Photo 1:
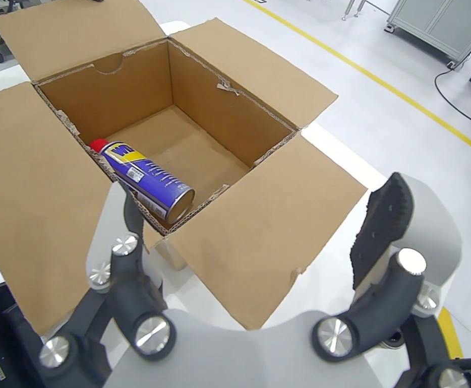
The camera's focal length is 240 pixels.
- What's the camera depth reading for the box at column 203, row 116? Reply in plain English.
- The box at column 203, row 116 sits 48.4 centimeters from the camera.
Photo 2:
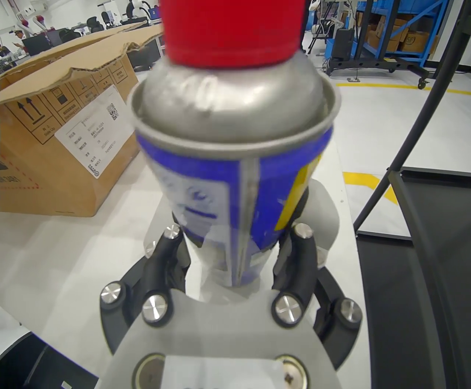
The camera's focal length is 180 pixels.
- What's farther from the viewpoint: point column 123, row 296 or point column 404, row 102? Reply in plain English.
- Looking at point column 123, row 296 and point column 404, row 102, the one further back is point column 404, row 102.
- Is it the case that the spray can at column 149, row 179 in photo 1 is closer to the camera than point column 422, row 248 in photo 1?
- Nope.
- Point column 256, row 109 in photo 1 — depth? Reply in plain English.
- Relative to the camera, point column 256, row 109 in photo 1 sits at a depth of 36.9 centimeters.
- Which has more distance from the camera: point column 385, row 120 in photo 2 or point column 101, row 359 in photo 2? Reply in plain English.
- Of point column 101, row 359 in photo 2 and point column 385, row 120 in photo 2, the camera is farther from point column 385, row 120 in photo 2.
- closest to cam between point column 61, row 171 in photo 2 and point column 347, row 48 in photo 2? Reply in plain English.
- Between point column 61, row 171 in photo 2 and point column 347, row 48 in photo 2, the lens is nearest to point column 61, row 171 in photo 2.
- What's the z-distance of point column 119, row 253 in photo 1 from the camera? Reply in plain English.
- Judging by eye, point column 119, row 253 in photo 1 is 8.5 centimeters from the camera.
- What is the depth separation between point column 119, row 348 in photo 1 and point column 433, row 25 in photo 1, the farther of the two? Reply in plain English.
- Taking point column 119, row 348 in photo 1 as the reference, point column 433, row 25 in photo 1 is farther away by 190.1 centimeters.
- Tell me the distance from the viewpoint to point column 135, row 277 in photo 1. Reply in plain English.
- Point column 135, row 277 in photo 1 has a depth from the camera of 8.1 centimeters.
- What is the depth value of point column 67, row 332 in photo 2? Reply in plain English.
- Point column 67, row 332 in photo 2 lies at roughly 14.8 centimeters from the camera.
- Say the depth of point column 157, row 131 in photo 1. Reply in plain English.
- The camera sees point column 157, row 131 in photo 1 at a depth of 50.1 centimeters.
